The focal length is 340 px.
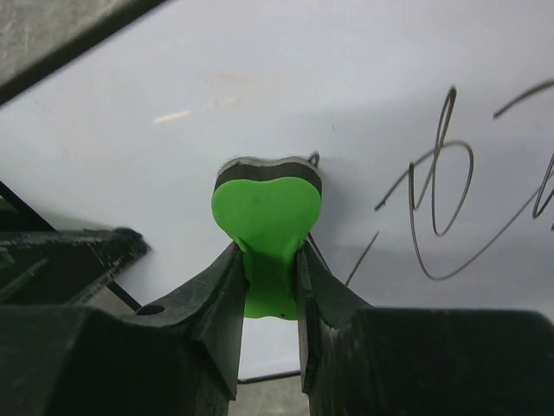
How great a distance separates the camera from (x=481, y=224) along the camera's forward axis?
0.127 m

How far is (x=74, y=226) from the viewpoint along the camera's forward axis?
0.475 feet

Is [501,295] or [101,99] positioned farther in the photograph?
[501,295]

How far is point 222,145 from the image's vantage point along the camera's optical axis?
0.368 feet

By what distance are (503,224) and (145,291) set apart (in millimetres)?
165

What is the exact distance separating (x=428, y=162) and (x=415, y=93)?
0.083 ft

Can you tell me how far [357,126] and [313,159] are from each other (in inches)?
0.70

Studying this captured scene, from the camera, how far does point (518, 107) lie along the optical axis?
0.317 ft

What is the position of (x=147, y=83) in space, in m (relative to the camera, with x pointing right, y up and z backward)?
(-0.040, 0.036, -0.100)

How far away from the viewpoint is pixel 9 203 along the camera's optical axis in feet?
0.466

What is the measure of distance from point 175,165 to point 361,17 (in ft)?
0.245

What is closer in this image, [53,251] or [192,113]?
[192,113]

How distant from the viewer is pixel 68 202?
0.136 metres

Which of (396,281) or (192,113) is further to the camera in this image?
(396,281)

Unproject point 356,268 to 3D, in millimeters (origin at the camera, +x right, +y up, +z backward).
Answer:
(32, -27, -149)

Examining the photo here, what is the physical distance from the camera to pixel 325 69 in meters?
0.094

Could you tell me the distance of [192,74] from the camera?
0.318ft

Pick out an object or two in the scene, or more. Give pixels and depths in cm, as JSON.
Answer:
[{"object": "green eraser", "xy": [267, 208], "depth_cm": 11.4}]
